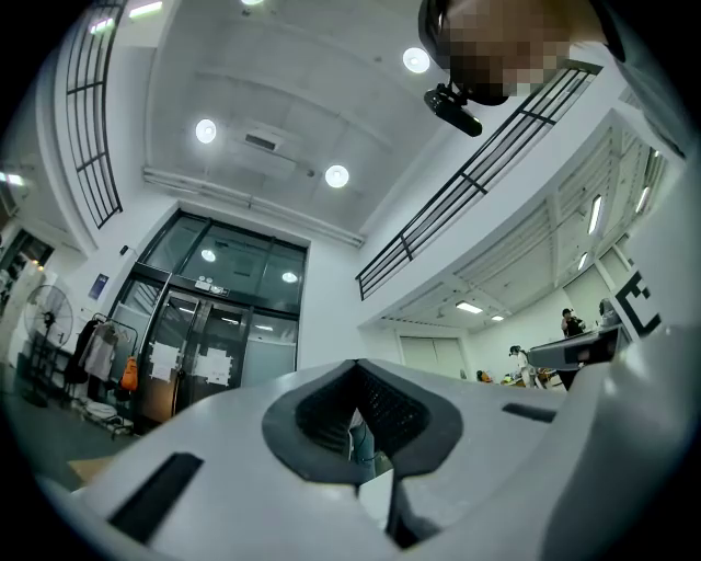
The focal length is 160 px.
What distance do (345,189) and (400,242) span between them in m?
2.645

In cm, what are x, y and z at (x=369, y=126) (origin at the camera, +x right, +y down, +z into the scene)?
(43.2, -388.2, 333.8)

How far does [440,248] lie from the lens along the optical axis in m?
2.205

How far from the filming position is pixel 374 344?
354.3cm

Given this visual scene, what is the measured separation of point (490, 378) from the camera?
175.87 inches

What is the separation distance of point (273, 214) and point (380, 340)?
13.388 feet

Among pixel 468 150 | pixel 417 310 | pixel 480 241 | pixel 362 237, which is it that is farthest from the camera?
pixel 362 237

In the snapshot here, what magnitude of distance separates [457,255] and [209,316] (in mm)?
4056

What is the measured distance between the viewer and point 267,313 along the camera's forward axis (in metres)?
3.035

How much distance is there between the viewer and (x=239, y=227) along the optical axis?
371.0cm

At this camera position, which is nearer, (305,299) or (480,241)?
(480,241)

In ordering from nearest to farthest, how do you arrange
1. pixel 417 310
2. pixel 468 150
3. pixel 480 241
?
pixel 480 241, pixel 468 150, pixel 417 310

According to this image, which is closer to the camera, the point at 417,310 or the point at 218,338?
the point at 218,338

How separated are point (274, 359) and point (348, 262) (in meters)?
3.046

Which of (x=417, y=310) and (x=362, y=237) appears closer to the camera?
(x=417, y=310)

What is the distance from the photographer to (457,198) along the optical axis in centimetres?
222.7

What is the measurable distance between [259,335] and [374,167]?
5.052m

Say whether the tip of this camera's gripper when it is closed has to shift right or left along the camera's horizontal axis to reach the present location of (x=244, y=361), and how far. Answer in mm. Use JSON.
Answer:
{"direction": "left", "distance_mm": 1849}

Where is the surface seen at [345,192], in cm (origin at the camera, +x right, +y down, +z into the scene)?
(-21.9, -263.7, 473.5)

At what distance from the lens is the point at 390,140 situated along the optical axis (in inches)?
142.27

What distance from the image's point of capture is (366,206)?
5143mm

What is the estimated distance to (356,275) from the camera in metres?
4.475

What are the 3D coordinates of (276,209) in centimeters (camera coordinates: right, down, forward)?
(-190.7, -171.5, 376.0)

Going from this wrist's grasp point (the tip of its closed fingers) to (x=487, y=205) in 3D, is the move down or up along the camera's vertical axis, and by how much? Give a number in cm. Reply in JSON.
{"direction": "up", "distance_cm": 97.5}

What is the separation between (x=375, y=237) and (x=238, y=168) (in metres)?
4.357

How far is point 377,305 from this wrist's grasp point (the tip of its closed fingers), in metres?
3.102

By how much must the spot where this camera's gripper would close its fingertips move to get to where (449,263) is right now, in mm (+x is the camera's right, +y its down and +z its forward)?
(1286, -249, 1912)
